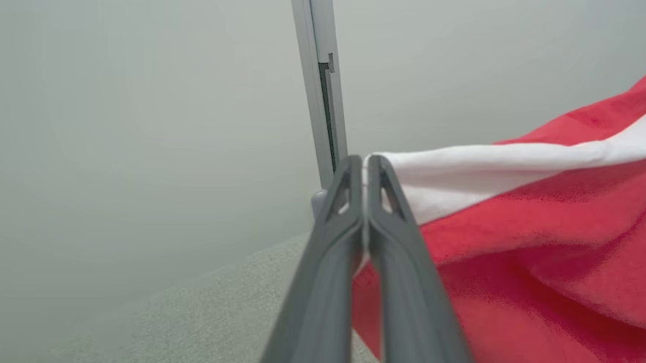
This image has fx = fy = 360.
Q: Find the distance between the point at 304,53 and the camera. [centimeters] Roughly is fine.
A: 60
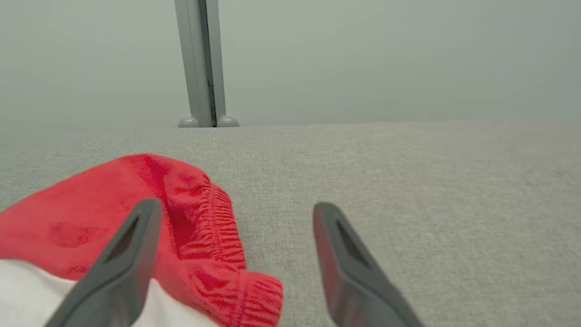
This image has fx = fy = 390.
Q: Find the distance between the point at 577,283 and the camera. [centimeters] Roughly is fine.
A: 22
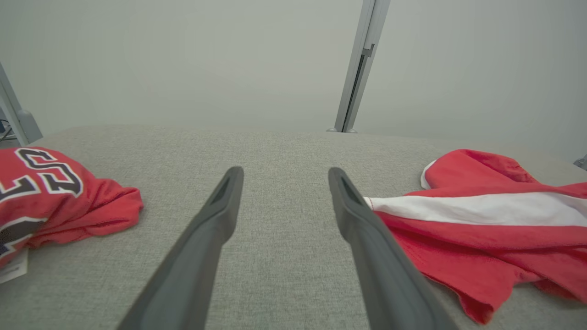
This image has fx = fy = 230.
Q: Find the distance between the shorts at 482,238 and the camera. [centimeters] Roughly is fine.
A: 19
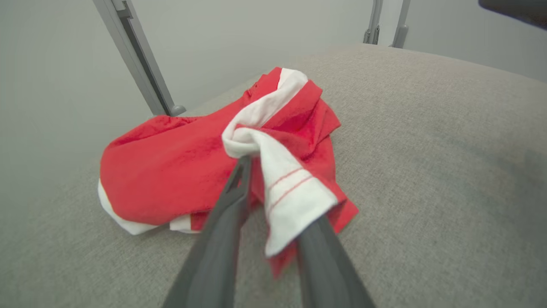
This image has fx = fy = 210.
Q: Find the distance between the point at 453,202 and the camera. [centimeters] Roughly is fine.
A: 17
